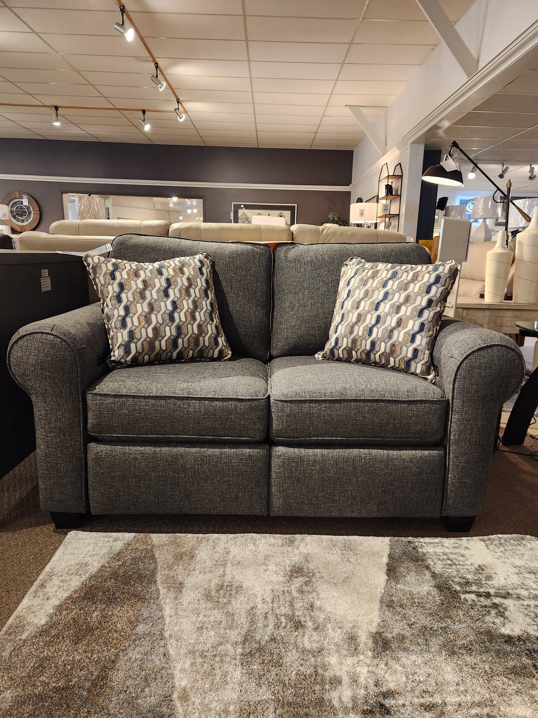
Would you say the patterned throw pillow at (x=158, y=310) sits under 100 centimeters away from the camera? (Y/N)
N

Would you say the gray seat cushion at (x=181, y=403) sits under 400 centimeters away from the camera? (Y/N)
Y

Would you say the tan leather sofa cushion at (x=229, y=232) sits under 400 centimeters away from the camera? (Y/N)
Y

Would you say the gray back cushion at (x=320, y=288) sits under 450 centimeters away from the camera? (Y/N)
Y

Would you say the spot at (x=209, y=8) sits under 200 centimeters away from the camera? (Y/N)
N

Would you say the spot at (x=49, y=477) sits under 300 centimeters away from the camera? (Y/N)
Y

